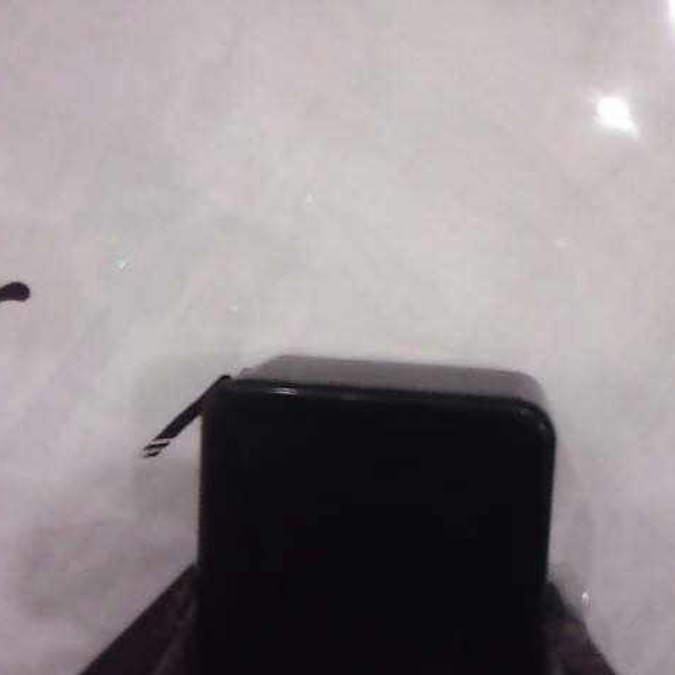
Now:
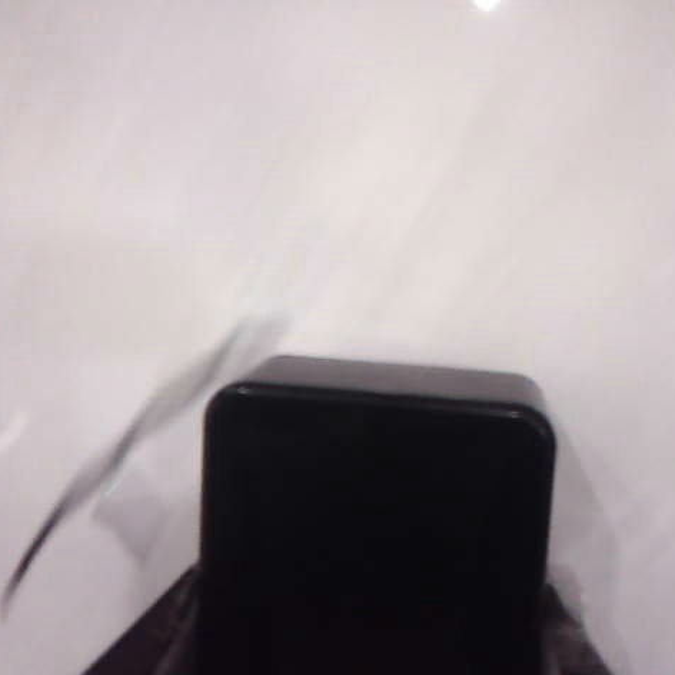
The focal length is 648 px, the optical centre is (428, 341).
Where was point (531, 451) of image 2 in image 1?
moved
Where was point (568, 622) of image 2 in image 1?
on the gripper
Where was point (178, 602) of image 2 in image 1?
on the gripper
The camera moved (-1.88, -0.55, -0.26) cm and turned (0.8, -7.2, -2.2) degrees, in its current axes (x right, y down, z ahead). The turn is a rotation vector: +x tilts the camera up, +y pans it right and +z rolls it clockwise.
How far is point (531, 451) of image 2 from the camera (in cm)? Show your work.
Match in image 1: it moved, so can't triangulate
Estimated depth: about 10.0 cm
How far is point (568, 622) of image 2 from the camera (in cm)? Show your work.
Match in image 1: it moves with the camera, so can't triangulate
Estimated depth: about 9.0 cm
